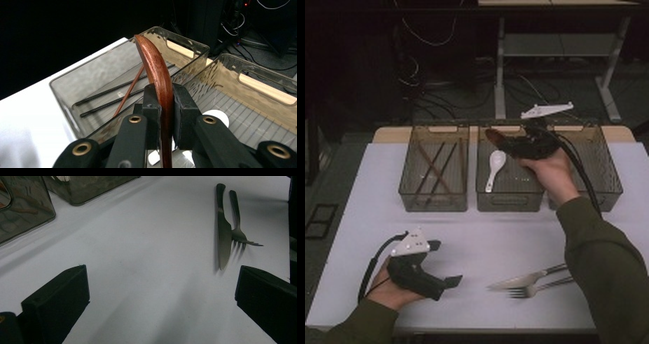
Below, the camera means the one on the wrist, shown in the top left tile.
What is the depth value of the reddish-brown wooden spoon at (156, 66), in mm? 87 millimetres
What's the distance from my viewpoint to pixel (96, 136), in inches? 7.5 inches
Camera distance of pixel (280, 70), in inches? 46.3 inches
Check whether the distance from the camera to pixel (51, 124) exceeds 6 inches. Yes
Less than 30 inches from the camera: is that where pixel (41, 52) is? Yes
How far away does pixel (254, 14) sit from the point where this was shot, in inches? 53.1 inches
